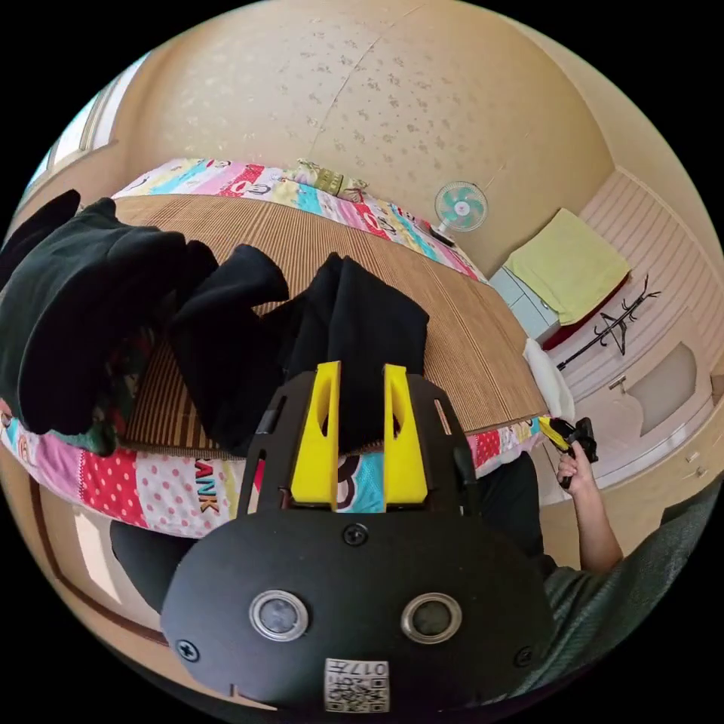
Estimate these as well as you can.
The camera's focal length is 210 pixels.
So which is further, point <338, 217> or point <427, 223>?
point <427, 223>

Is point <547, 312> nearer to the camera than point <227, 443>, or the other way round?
point <227, 443>

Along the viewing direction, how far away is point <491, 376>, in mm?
616 mm

